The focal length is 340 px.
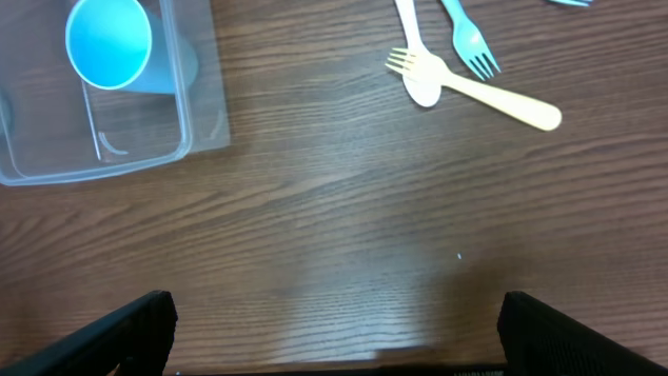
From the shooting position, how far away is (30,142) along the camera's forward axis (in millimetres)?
389

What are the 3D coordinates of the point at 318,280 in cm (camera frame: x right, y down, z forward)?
(-1.6, 9.6, 35.3)

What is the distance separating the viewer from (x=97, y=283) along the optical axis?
39.6 cm

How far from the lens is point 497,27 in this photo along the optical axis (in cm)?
30.0

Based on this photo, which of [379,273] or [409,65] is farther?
[379,273]

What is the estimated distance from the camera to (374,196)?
33.4 centimetres

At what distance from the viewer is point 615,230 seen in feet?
0.993

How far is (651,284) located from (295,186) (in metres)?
0.335

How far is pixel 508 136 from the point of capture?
12.15 inches

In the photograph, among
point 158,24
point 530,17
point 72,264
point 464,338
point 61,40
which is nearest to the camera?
point 158,24

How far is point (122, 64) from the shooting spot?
0.290m

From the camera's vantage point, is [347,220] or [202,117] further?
[347,220]

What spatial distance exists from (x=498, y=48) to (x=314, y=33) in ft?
0.553

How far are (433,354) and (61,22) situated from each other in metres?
0.518

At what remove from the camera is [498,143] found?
1.019 ft

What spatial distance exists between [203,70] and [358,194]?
0.182 meters

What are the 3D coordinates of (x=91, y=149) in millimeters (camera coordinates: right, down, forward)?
(-272, -44, 378)

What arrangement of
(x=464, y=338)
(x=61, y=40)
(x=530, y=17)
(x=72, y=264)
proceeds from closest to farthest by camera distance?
(x=530, y=17) < (x=464, y=338) < (x=61, y=40) < (x=72, y=264)

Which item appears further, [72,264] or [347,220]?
[72,264]

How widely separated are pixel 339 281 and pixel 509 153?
203 mm

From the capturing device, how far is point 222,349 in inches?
14.94

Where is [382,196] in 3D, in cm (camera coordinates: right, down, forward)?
(4.8, 0.8, 33.3)

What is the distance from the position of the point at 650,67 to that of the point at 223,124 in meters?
0.379
